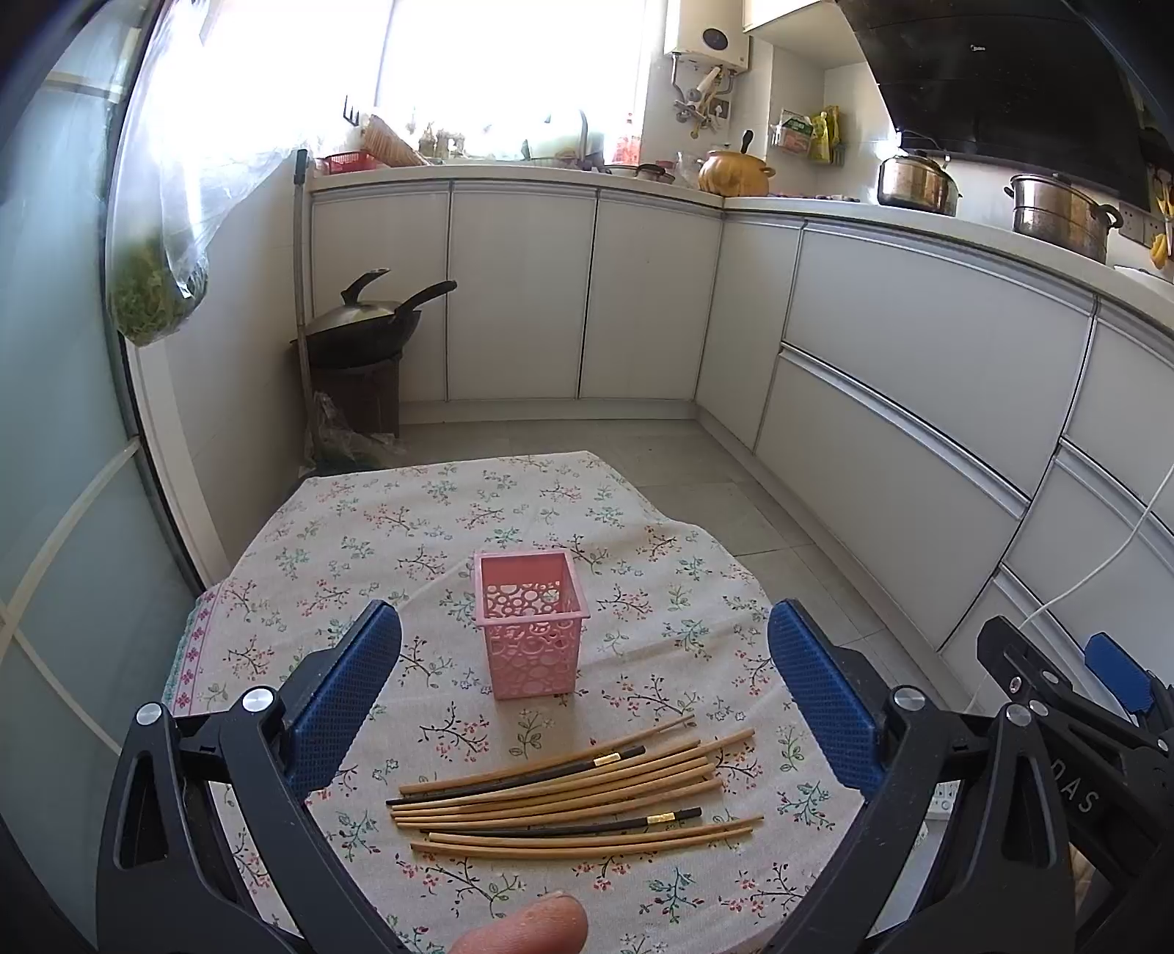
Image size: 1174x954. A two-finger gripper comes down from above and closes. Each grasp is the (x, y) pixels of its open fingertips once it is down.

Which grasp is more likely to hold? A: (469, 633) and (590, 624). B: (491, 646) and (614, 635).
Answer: A

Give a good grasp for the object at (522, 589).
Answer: [[469, 627], [589, 622]]

